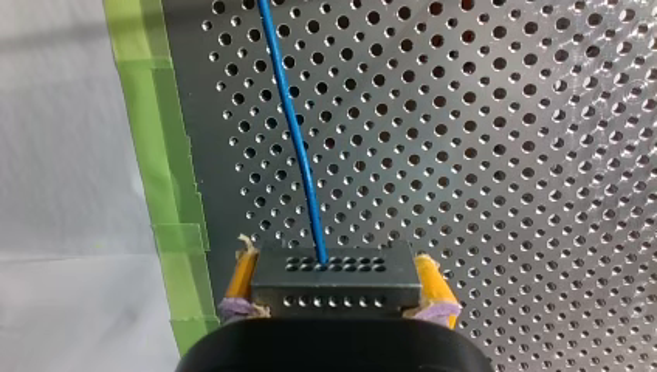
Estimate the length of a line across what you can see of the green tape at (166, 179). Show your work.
Real size ≈ 3.9 cm
Edge pixels: (141, 178), (191, 168)
Size in the image = √((191 − 141)² + (178 − 168)²) = 51 px
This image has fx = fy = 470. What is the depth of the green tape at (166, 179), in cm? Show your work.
Depth = focal length × real size / size in the image = 470 × 3.9 / 51 = 35.9 cm
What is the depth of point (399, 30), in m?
0.296
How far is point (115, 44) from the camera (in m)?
0.308
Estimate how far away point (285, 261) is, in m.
0.115
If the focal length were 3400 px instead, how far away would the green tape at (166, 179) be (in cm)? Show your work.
Depth = focal length × real size / size in the image = 3400 × 3.9 / 51 = 260.0 cm
